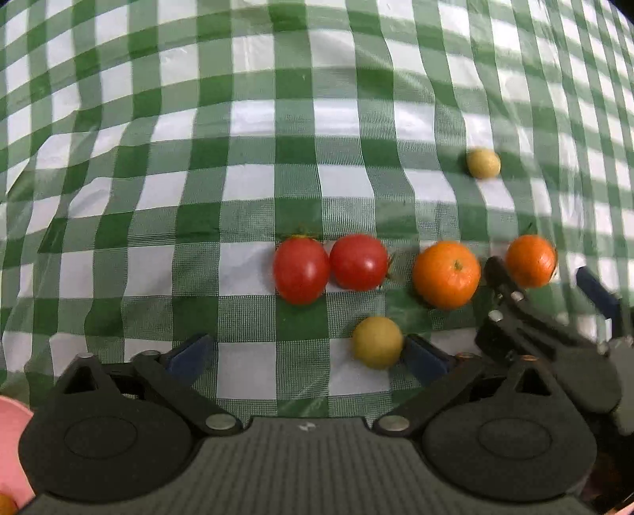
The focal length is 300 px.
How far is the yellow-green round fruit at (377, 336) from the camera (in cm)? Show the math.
Actual size ≈ 2.7 cm
Opposite edges: (377, 316), (377, 369)
Size in pixels = 369 - 316 = 53 px
Distance from the camera = focal length * actual size / size in pixels = 300 * 2.7 / 53 = 15.3 cm
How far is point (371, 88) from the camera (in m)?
0.19
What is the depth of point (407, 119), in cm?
19.8
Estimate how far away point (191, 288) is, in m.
0.16
